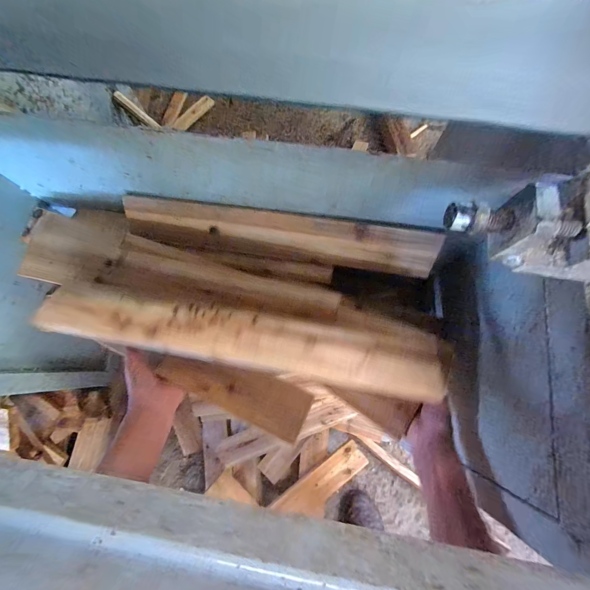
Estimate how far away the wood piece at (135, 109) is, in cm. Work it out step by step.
Opposite edges: (113, 92), (158, 130)
Physical size ≈ 15.2 cm
Size in pixels = √((158 - 113)² + (130 - 92)²) = 59 px
Focal length ≈ 280 px
Distance from the camera = focal length × physical size / size in pixels = 280 × 15.2 / 59 = 72.1 cm
